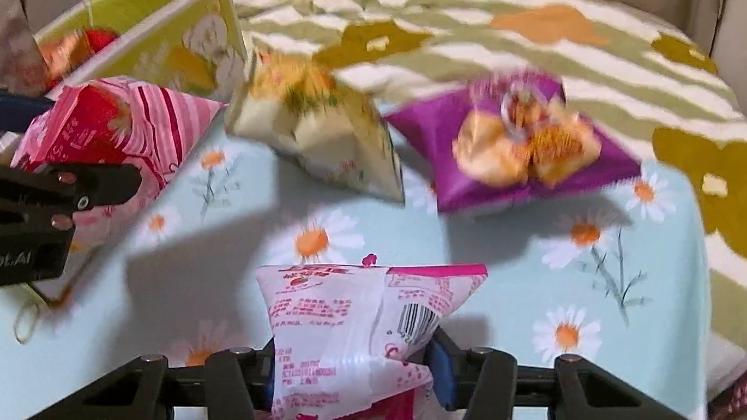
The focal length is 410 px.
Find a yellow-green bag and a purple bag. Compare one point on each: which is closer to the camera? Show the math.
Yellow-green bag: at (319, 130), depth ~ 22.7 cm
Purple bag: at (510, 141), depth ~ 19.8 cm
Depths: 19.8 < 22.7
Closer to the camera: purple bag
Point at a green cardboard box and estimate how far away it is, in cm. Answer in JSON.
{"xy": [161, 37], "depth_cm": 25.4}
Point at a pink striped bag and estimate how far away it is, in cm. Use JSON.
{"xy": [133, 130], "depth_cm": 14.3}
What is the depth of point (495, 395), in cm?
7.4
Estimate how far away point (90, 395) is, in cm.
6.7
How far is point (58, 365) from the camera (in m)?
0.21
